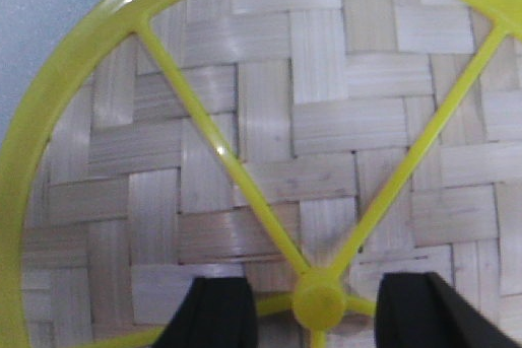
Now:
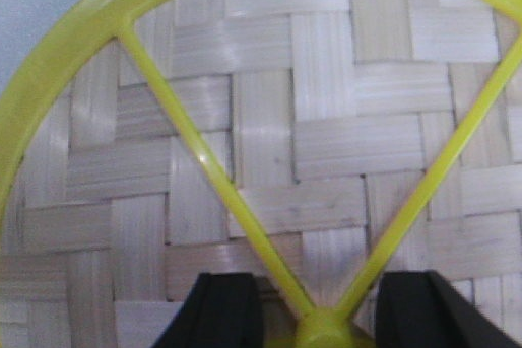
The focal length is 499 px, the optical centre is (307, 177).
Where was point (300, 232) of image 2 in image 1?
[297, 201]
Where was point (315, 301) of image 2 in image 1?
[311, 262]
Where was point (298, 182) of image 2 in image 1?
[295, 157]
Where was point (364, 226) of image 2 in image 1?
[354, 196]
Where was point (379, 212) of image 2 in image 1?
[368, 184]
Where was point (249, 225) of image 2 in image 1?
[252, 195]
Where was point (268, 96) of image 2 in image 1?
[269, 82]
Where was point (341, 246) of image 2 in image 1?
[334, 213]
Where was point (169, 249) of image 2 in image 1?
[180, 217]
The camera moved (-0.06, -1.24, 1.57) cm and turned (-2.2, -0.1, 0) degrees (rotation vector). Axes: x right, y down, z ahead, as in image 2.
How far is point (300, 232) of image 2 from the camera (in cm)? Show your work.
Match in image 1: (297, 201)
Lens distortion: small
Without the rotation = (297, 201) rotated by (2.2, 0.1, 0) degrees = (298, 182)
Disparity in y = 182 - 232 = -50 px
Pixels from centre = 182 - 177 = 5 px
Depth = (focal length × move down - pixels from centre × move ahead) / disparity = (499 × (-1.24) - 5 × 1.57) / (-50) = (-618.76 - 7.85) / (-50) = -626.61 / (-50) = 12.5 cm
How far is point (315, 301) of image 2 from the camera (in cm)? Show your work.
Match in image 1: (311, 262)
Lens distortion: small
Without the rotation = (311, 262) rotated by (2.2, 0.1, 0) degrees = (312, 242)
Disparity in y = 242 - 301 = -59 px
Pixels from centre = 242 - 177 = 65 px
Depth = (focal length × move down - pixels from centre × move ahead) / disparity = (499 × (-1.24) - 65 × 1.57) / (-59) = (-618.76 - 102.05) / (-59) = -720.81 / (-59) = 12.2 cm
